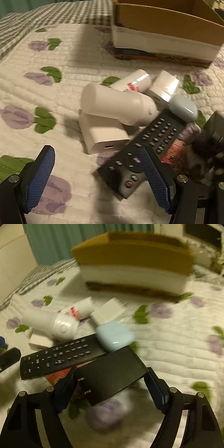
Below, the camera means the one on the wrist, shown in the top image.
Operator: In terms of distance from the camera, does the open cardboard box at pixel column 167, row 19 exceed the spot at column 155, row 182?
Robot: yes
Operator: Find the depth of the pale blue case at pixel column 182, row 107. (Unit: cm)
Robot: About 21.5 cm.
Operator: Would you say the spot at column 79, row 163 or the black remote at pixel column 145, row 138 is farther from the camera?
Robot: Looks like the black remote at pixel column 145, row 138.
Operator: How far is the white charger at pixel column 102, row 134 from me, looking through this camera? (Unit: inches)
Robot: It's roughly 6.8 in from the lens.
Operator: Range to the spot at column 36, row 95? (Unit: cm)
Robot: Depth: 18.7 cm.
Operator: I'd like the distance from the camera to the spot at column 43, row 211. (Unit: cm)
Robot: 9.5 cm from the camera.
